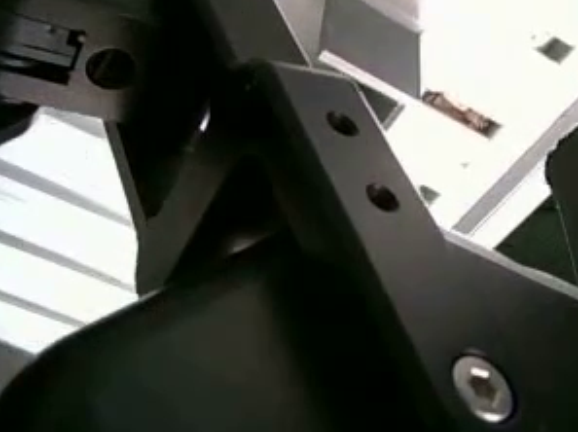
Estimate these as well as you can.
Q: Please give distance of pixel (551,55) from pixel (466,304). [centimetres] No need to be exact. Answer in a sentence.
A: Between pixel (551,55) and pixel (466,304), the distance is 21cm.
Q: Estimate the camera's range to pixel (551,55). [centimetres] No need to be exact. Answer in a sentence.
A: Looking through the camera, pixel (551,55) is about 26cm away.
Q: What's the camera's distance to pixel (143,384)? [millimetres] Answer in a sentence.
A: Pixel (143,384) is at a depth of 66mm.
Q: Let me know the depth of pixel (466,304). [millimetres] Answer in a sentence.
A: Pixel (466,304) has a depth from the camera of 76mm.
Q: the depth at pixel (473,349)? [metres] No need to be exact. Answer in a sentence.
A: In this image, the depth of pixel (473,349) is roughly 0.07m.
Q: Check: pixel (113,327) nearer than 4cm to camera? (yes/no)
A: no
